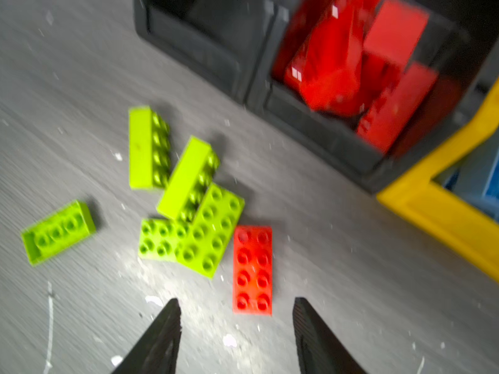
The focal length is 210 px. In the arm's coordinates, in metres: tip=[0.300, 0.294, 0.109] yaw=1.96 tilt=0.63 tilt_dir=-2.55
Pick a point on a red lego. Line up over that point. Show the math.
Red lego: pixel (252, 259)
Where the gripper would land: (250, 270)
Gap right in the picture ≈ 0.002 m
Gap up in the picture ≈ 0.009 m
Picture right, in the arm's axes = (cos(yaw), sin(yaw)) = (cos(1.96), sin(1.96)) = (-0.379, 0.925)
Picture up, in the arm's axes = (-sin(yaw), cos(yaw)) = (-0.925, -0.379)
Move = gap right * picture right + gap up * picture up = 0.002 * (-0.379, 0.925) + 0.009 * (-0.925, -0.379) = (-0.009, -0.002) m
Target = tip + move = (0.300, 0.294) + (-0.009, -0.002) = (0.291, 0.292) m
Distance to move = sqrt((-0.009)^2 + (-0.002)^2) = 0.009 m
Already lined up (within 0.02 m)? 0.009 < 0.02, so yes
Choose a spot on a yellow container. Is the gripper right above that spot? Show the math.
Yellow container: pixel (487, 244)
Where the gripper would land: (250, 270)
Gap right in the picture ≈ 0.156 m
Gap up in the picture ≈ 0.022 m
Picture right, in the arm's axes = (cos(yaw), sin(yaw)) = (cos(1.96), sin(1.96)) = (-0.379, 0.925)
Picture up, in the arm's axes = (-sin(yaw), cos(yaw)) = (-0.925, -0.379)
Move = gap right * picture right + gap up * picture up = 0.156 * (-0.379, 0.925) + 0.022 * (-0.925, -0.379) = (-0.079, 0.136) m
Target = tip + move = (0.300, 0.294) + (-0.079, 0.136) = (0.221, 0.430) m
Distance to move = sqrt((-0.079)^2 + 0.136^2) = 0.157 m
Lined up (within 0.02 m)? 0.157 >= 0.02, so no
